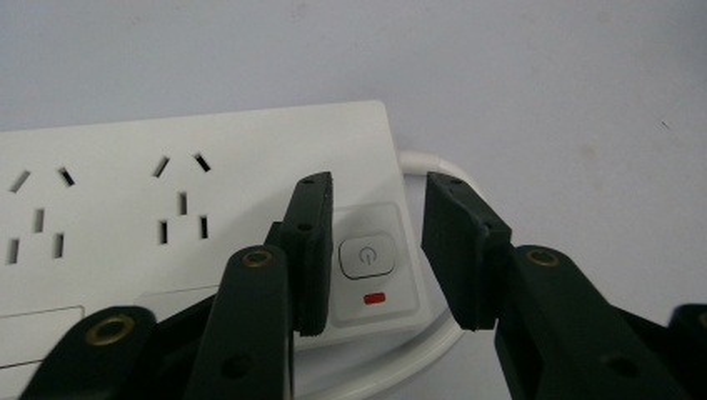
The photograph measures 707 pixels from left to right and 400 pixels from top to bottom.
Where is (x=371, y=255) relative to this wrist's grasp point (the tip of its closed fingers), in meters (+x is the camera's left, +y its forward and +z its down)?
(0.004, 0.008, 0.016)

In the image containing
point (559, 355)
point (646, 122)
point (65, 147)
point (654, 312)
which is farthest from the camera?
point (646, 122)

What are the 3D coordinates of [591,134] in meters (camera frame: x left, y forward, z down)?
(-0.115, 0.174, -0.032)

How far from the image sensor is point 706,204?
16.9 cm

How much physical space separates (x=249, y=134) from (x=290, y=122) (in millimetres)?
16

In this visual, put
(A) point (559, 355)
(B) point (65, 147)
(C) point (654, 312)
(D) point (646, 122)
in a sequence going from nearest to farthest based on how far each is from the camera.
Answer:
(A) point (559, 355), (B) point (65, 147), (C) point (654, 312), (D) point (646, 122)

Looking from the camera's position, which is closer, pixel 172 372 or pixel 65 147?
pixel 172 372

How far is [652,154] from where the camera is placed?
17.4 cm

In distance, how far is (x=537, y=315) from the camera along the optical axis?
0.061 metres

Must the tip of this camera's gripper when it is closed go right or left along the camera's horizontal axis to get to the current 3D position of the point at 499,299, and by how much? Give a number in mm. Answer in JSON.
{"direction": "right", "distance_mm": 22}

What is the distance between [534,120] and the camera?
6.78 inches

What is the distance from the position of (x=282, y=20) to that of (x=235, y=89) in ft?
0.149

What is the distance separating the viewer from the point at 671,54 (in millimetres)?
196

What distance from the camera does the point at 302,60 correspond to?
17.1 centimetres

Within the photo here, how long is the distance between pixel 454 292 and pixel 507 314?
0.017 meters

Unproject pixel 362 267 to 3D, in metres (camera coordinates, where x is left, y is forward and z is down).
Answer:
(-0.003, 0.118, 0.022)

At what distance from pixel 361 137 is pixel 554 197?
0.094 metres

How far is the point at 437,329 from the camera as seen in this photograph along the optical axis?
13.5 cm

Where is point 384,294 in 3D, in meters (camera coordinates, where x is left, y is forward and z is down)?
(-0.010, 0.116, 0.030)

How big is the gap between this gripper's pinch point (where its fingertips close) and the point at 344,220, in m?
0.018

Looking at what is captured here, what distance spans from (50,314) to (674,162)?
260 mm

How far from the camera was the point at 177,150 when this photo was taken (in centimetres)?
12.7

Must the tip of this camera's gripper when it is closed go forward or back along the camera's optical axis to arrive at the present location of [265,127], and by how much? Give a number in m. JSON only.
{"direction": "forward", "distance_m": 0.021}

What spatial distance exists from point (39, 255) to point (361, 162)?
0.107 meters

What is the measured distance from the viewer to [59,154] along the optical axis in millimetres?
122

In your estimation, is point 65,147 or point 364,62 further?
point 364,62

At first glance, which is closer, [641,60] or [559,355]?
[559,355]
